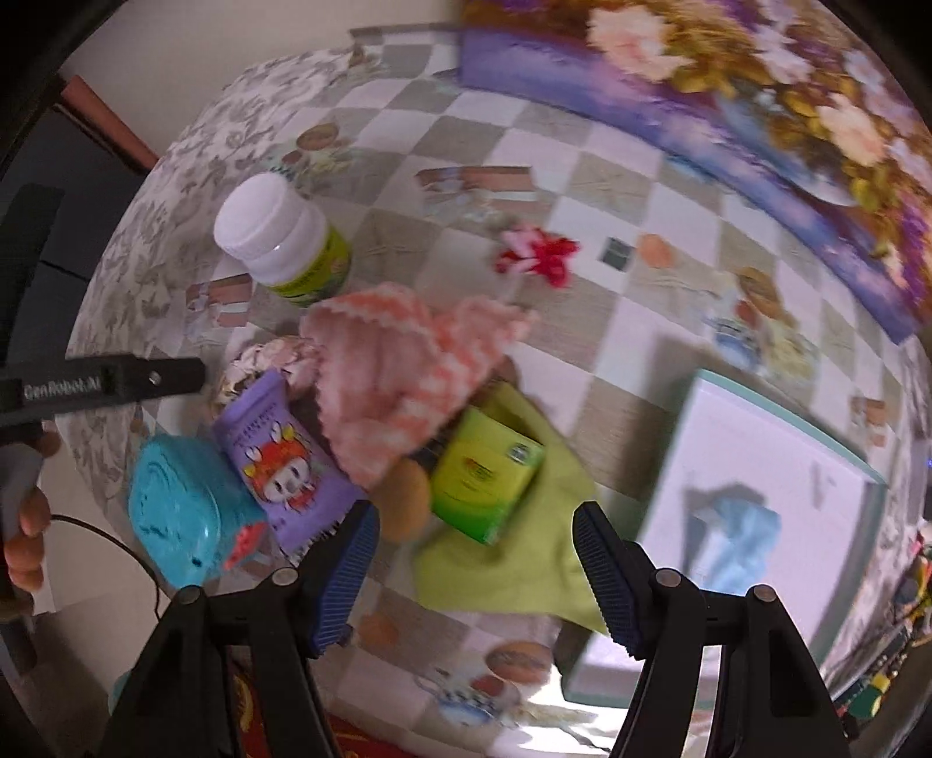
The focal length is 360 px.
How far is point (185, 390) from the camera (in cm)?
13.5
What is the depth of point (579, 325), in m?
0.223
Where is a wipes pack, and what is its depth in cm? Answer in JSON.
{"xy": [279, 455], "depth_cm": 18.7}
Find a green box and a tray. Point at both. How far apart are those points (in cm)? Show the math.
Green box: pixel (486, 476), depth ~ 19.1 cm
Tray: pixel (688, 466), depth ~ 20.6 cm
Difference across the image ~ 13.7 cm
Depth difference = 20.6 - 19.1 = 1.5 cm
Total distance = sqrt(difference across the image**2 + depth difference**2) = sqrt(13.7**2 + 1.5**2) = 13.8 cm
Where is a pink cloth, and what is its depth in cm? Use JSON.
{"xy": [402, 379], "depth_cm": 19.1}
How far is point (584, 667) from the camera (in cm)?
19.8
